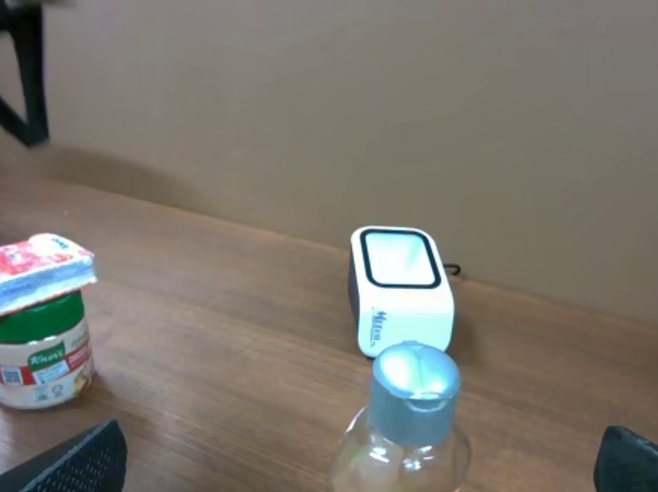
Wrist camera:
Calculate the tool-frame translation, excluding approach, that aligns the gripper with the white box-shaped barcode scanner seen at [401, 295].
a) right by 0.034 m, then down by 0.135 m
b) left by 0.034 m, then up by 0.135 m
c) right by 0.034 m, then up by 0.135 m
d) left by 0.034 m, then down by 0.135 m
a) right by 0.034 m, then down by 0.135 m

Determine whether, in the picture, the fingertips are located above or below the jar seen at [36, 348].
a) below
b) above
a) below

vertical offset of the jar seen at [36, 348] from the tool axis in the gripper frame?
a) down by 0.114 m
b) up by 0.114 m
a) down by 0.114 m

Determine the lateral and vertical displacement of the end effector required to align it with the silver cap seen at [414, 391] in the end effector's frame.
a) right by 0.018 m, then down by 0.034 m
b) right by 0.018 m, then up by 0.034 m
a) right by 0.018 m, then down by 0.034 m

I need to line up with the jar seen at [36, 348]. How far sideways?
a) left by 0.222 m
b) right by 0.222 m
a) left by 0.222 m

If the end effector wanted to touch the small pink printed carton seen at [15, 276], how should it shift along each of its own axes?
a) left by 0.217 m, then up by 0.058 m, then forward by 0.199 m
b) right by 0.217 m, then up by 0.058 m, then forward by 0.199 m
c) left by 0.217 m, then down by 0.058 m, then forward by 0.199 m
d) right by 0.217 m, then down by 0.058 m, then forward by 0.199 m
c) left by 0.217 m, then down by 0.058 m, then forward by 0.199 m

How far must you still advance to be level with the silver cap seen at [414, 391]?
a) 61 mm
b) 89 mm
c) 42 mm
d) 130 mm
a) 61 mm

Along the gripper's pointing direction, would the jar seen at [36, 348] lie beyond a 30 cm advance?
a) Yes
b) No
b) No

